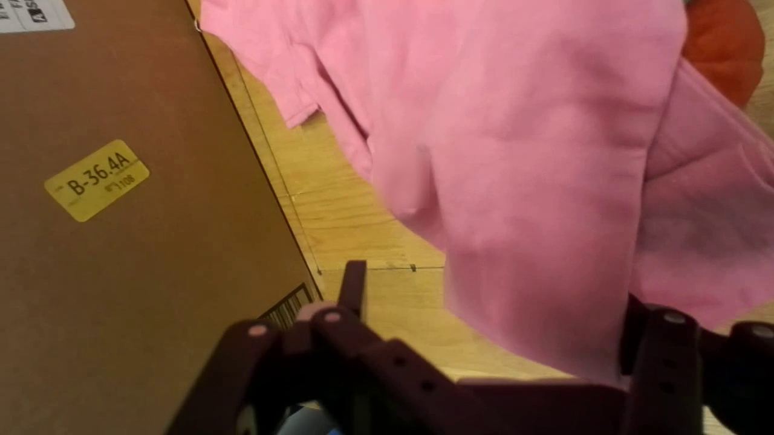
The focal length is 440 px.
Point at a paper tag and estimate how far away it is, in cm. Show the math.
Location: (98, 180)
Edges: (60, 204), (134, 155)
Span in the image = √((134 − 60)² + (204 − 155)²) = 89 px
Actual span ≈ 4.7 cm
Depth = focal length × actual span / span in the image = 440 × 4.7 / 89 = 23.2 cm
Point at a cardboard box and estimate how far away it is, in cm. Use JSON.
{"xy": [130, 283], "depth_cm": 24.3}
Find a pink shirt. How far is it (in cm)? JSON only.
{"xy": [541, 139], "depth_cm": 13.3}
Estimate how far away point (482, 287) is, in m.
0.158
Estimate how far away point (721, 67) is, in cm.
12.7
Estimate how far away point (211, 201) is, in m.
0.291
